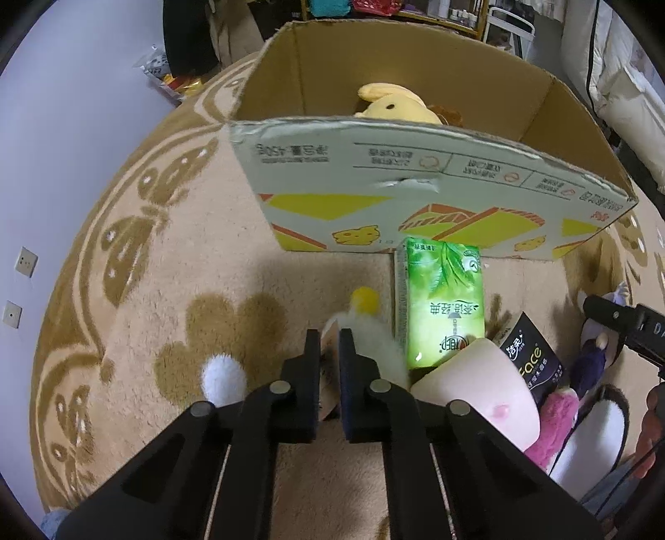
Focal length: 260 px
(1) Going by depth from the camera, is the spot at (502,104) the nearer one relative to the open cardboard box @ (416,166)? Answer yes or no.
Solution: No.
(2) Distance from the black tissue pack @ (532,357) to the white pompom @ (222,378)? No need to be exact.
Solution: Around 0.21 m, point to point.
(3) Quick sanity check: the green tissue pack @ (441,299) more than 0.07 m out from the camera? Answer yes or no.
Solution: Yes.
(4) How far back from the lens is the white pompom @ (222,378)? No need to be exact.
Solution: 0.15 m or so.
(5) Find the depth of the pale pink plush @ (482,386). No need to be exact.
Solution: It's roughly 0.09 m from the lens.
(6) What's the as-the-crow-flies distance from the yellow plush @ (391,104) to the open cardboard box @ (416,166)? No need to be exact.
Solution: Around 0.11 m, point to point.
